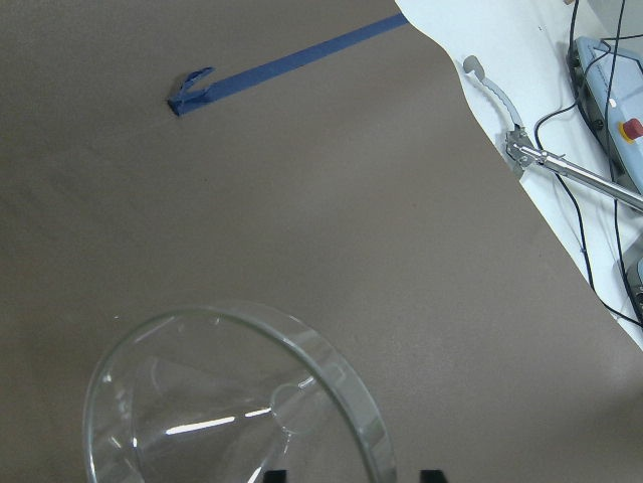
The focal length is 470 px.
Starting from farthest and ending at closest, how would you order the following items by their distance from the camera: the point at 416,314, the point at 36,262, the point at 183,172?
the point at 416,314 → the point at 183,172 → the point at 36,262

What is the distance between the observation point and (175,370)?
8.16 inches

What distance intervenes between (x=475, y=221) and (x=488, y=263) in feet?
0.10

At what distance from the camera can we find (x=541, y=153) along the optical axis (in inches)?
21.91

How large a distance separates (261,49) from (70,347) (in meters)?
0.20

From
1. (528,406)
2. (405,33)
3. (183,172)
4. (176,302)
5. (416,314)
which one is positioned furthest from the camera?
(405,33)

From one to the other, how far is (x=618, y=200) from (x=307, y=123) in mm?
591

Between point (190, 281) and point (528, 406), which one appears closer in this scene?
point (190, 281)

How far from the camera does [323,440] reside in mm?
224

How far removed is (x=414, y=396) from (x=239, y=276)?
0.12 metres

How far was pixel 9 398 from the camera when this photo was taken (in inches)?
6.71

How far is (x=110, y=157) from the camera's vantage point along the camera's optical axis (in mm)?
218

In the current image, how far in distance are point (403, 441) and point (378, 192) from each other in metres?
0.15

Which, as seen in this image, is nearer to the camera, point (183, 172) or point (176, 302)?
point (176, 302)

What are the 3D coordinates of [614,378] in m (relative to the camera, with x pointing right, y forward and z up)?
(0.227, 0.361, -0.104)

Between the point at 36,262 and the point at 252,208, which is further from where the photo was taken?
the point at 252,208

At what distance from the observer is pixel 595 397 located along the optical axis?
342 mm

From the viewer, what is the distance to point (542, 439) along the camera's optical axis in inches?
11.87

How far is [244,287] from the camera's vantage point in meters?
0.23

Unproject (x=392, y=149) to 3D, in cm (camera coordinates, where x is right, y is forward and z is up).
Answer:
(4.8, 31.8, 6.4)

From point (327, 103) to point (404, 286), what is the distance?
12.6 cm

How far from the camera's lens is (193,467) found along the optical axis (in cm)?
19.9

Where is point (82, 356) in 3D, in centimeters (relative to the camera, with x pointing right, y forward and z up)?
(-9.6, 18.7, -4.5)
